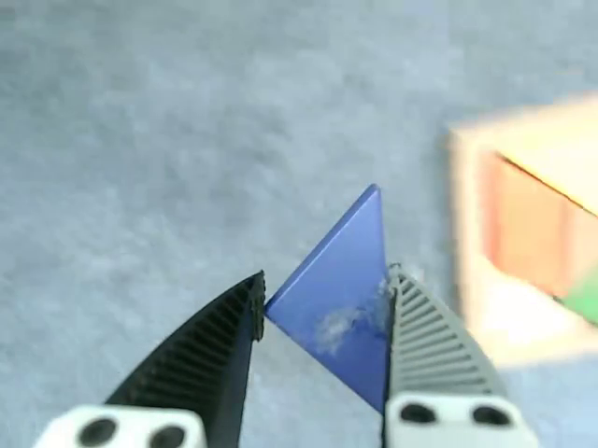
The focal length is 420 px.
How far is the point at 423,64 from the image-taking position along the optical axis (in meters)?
0.135

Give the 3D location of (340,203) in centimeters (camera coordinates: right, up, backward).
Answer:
(1.6, 0.8, -16.1)

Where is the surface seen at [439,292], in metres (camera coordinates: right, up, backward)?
(0.061, -0.030, -0.183)

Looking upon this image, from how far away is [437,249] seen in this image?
0.172 meters

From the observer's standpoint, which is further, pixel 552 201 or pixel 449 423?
pixel 552 201

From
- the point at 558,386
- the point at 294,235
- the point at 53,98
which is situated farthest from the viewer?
the point at 558,386

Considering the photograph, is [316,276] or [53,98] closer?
[316,276]

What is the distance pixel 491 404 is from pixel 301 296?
0.181 feet

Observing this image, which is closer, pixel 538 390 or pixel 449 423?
pixel 449 423

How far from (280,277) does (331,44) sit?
0.307ft

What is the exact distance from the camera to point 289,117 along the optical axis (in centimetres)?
14.2

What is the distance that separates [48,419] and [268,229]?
0.168 metres

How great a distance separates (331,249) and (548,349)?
0.477 ft

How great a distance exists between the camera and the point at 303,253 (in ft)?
0.566

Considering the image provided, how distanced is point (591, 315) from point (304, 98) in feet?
0.506

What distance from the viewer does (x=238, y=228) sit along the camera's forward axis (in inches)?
6.51

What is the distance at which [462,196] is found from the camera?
6.01 inches

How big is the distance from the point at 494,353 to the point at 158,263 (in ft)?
0.518

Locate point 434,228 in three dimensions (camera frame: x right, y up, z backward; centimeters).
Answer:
(5.4, -0.2, -16.7)

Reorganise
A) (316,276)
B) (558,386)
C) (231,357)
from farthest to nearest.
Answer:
(558,386)
(316,276)
(231,357)

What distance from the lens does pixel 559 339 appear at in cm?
19.5

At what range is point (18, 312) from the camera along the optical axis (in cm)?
18.4

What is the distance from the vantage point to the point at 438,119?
144 mm
